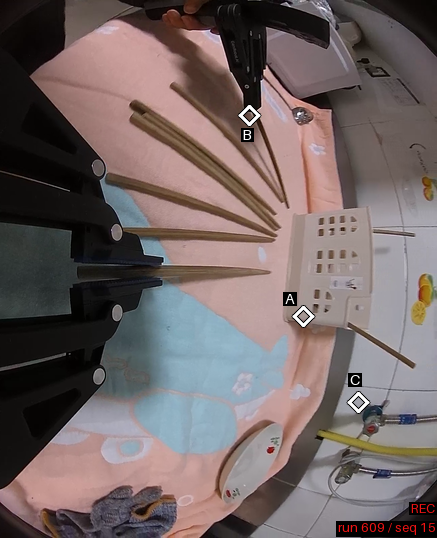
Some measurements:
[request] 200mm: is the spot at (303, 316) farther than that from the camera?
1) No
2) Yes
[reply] 2) Yes
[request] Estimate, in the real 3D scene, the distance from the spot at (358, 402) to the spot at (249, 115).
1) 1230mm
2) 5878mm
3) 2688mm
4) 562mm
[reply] 4) 562mm
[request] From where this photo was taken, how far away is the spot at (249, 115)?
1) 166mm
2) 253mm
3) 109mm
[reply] 2) 253mm
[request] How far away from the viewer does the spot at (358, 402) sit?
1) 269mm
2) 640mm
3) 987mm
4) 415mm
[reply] 1) 269mm
